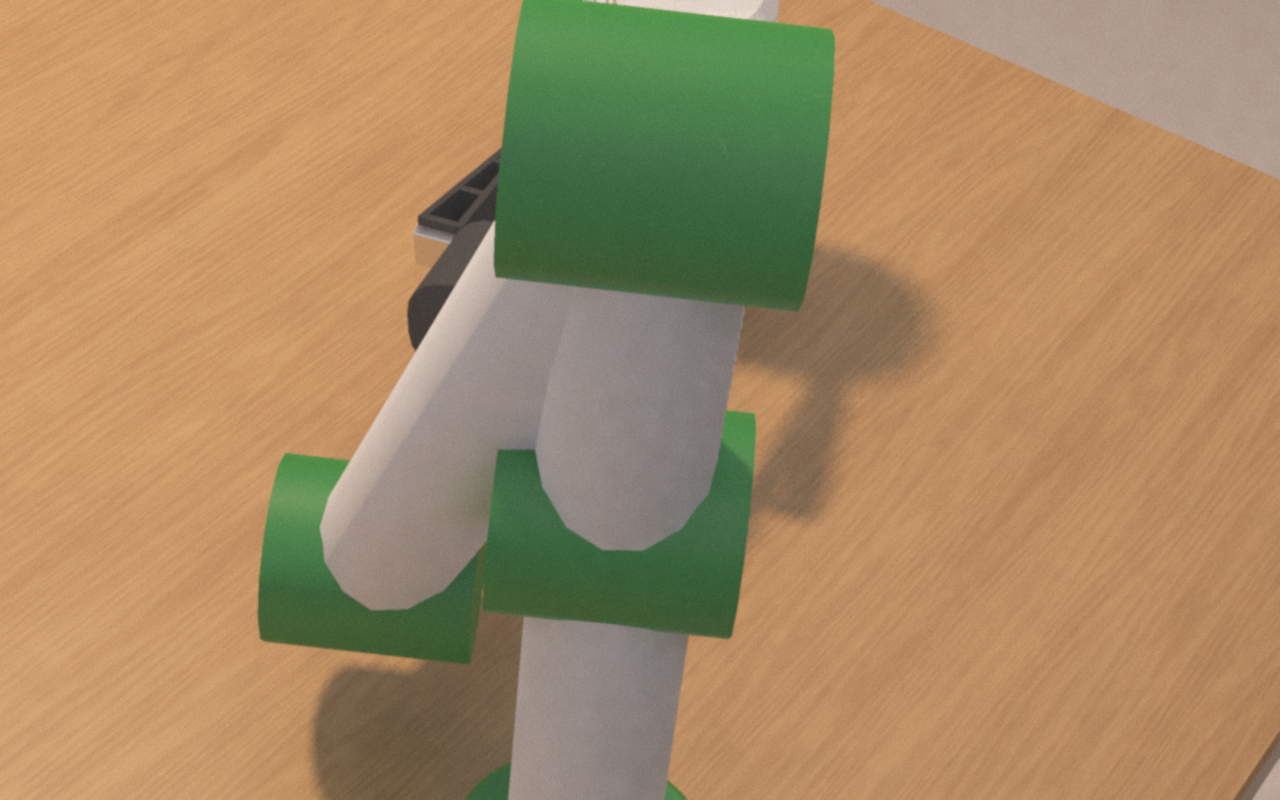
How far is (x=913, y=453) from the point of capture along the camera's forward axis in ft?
3.406

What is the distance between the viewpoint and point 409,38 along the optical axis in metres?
1.238

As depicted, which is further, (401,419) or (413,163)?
(413,163)

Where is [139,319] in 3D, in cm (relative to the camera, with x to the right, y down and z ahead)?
(-21.7, -3.5, 105.8)

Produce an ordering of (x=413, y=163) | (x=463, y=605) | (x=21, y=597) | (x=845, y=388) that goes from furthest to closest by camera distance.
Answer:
(x=413, y=163) > (x=845, y=388) > (x=21, y=597) > (x=463, y=605)

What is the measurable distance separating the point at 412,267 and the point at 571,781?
1.275 feet

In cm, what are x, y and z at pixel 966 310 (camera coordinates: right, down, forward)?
(14.9, -4.1, 111.4)

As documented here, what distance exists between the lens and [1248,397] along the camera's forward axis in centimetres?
108.6

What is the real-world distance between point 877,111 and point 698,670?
1.297 ft

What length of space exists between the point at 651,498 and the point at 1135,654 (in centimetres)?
36.0

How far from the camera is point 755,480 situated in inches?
40.03

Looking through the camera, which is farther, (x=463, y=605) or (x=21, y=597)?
(x=21, y=597)

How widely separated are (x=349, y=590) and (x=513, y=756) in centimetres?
8.6

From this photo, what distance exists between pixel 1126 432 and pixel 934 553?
0.404 ft

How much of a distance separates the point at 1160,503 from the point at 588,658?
383mm

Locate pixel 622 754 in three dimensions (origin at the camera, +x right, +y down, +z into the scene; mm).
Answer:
(-5, 110, 757)

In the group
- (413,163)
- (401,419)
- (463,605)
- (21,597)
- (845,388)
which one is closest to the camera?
(401,419)

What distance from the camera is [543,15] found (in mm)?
562

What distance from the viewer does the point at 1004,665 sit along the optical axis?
951 millimetres

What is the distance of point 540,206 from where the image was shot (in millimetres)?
554

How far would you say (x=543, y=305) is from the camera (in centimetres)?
61.3

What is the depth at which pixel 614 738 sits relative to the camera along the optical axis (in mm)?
752
